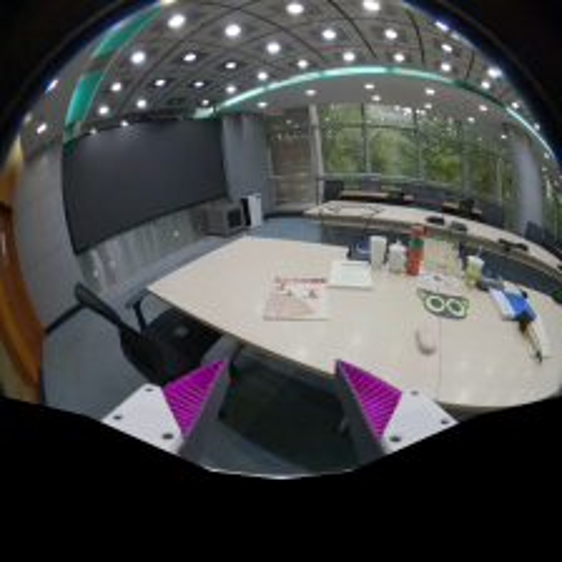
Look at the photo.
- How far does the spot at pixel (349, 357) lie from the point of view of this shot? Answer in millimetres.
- 531 mm
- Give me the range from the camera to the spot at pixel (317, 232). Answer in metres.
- 4.002 m
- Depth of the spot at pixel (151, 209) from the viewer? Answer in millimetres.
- 3359 mm
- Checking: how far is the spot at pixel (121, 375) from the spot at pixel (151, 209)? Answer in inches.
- 121.6 in
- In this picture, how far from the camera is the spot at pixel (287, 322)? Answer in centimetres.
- 69.2 cm
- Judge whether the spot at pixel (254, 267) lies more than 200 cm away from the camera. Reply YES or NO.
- NO
